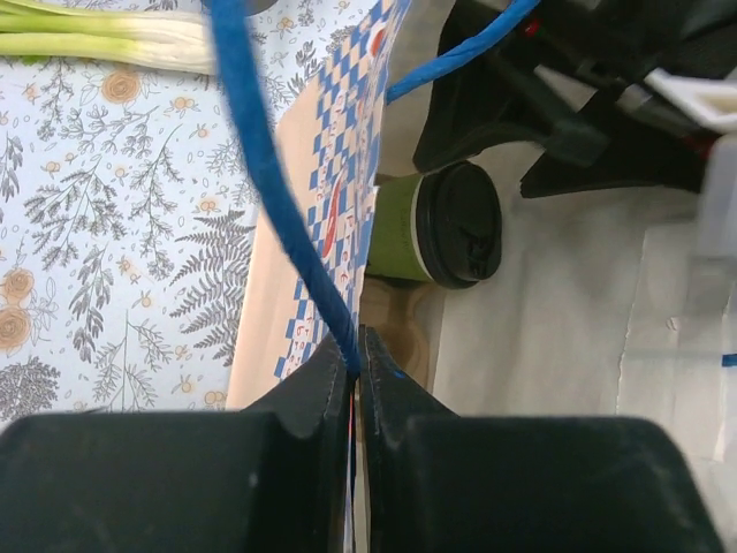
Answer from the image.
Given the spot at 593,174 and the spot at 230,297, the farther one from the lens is the spot at 230,297.
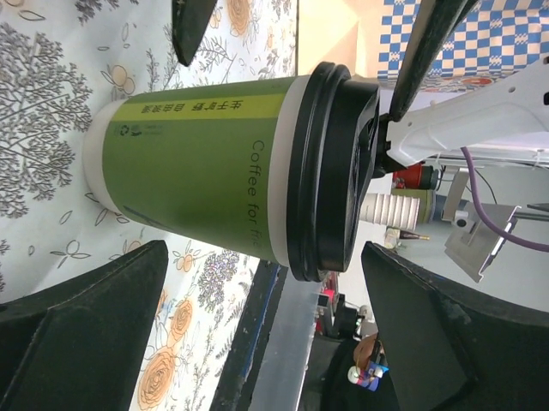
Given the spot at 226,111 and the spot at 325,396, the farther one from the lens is the spot at 325,396.
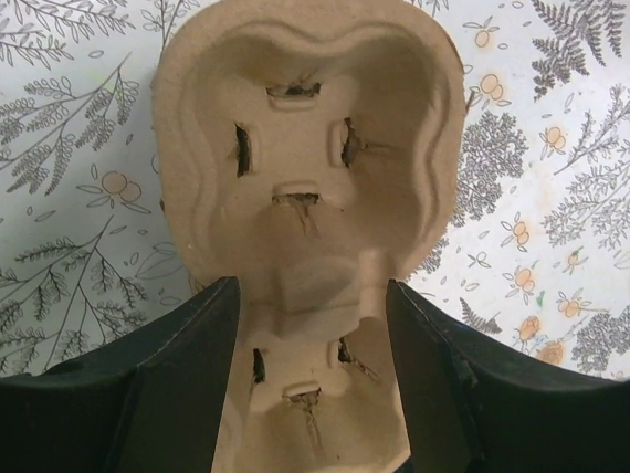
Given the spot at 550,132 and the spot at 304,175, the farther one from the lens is the spot at 550,132.
